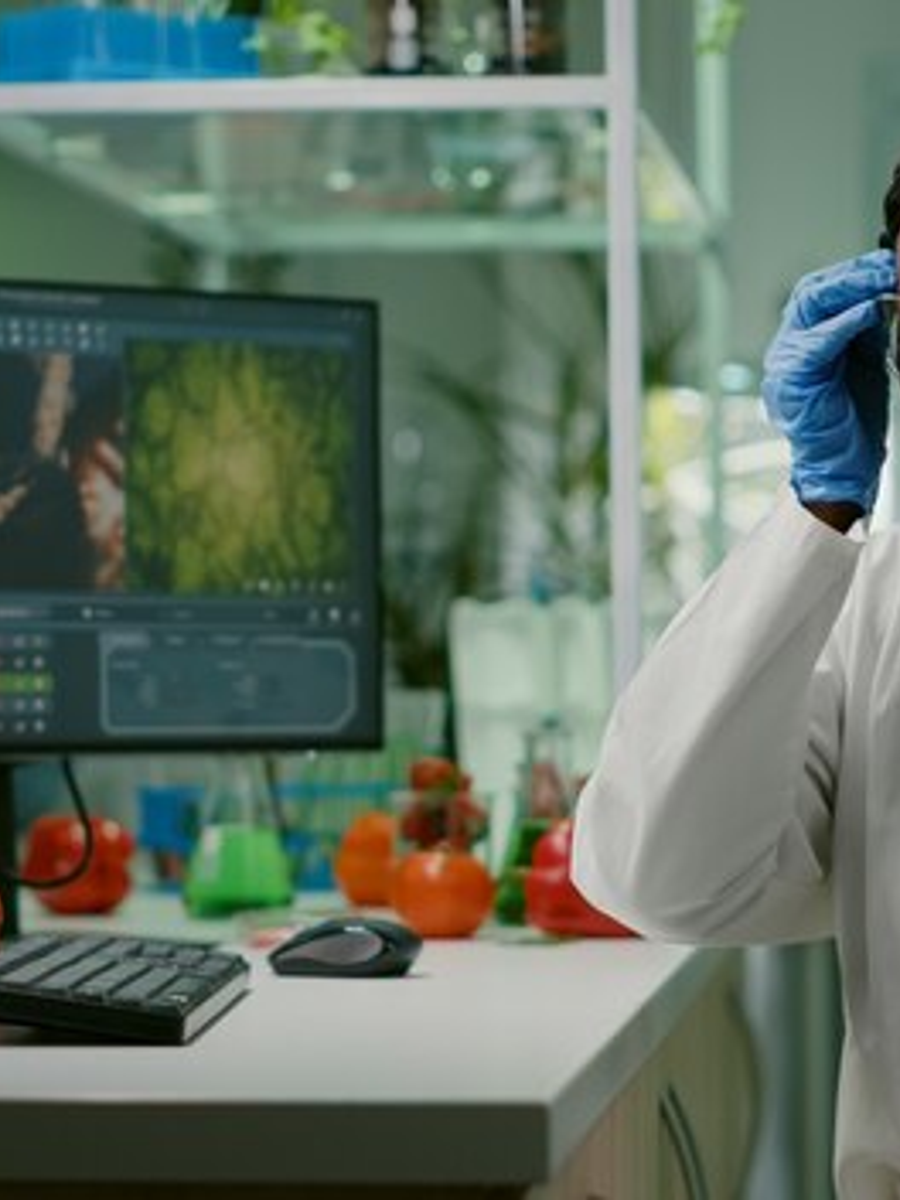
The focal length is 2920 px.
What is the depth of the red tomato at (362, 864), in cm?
263.9
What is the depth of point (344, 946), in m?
2.080
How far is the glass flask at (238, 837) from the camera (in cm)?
264.1
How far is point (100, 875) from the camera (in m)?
2.646
